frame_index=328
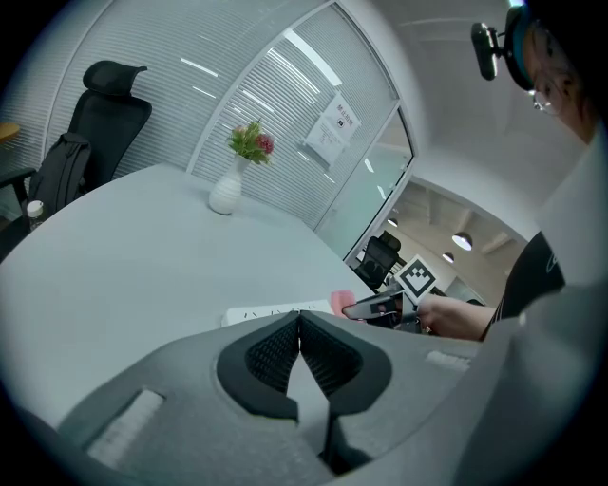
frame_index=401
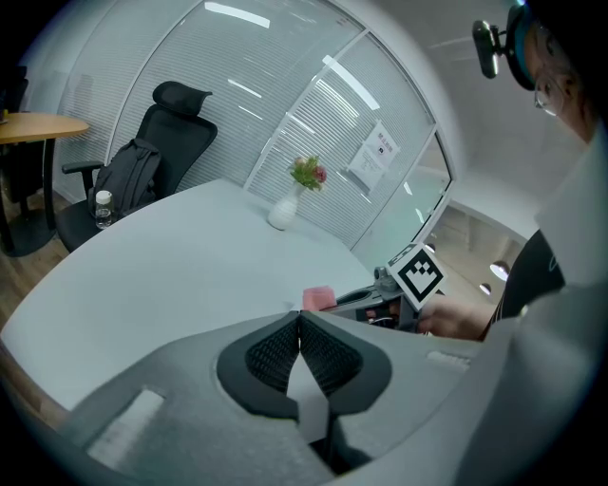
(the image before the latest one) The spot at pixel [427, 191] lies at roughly 357 cm from the camera.
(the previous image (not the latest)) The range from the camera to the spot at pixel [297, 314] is 10 cm.
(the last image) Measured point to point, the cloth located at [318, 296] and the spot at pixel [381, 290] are 10 cm apart.
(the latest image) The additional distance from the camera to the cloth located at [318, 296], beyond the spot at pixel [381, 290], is 3 cm.
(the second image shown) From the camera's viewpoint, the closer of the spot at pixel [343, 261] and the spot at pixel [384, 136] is the spot at pixel [343, 261].
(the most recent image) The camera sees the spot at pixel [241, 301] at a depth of 21 cm.
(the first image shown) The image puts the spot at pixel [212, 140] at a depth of 61 cm.
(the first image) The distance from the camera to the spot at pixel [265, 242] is 47 cm.
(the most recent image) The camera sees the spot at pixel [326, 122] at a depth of 81 cm.
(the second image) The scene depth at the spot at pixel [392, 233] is 154 cm.
